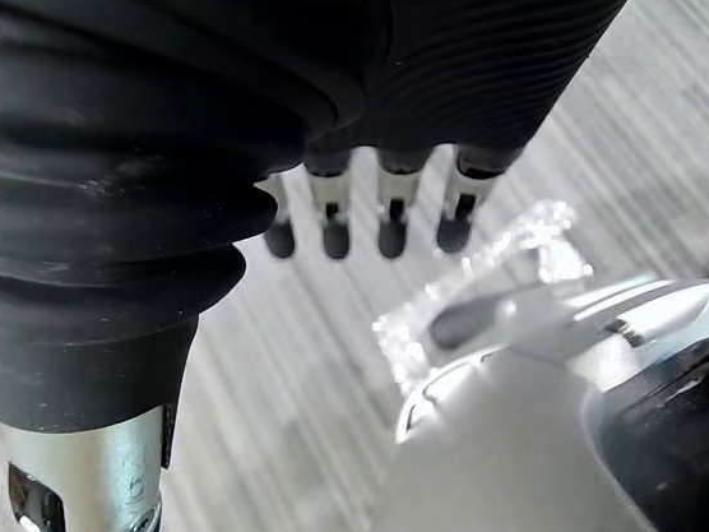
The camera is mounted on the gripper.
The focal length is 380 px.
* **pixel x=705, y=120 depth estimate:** 21.6 in
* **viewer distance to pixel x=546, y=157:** 22.9 in
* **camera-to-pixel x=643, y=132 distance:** 22.1 in
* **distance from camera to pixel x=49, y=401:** 2.4 in
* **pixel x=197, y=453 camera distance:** 24.0 in
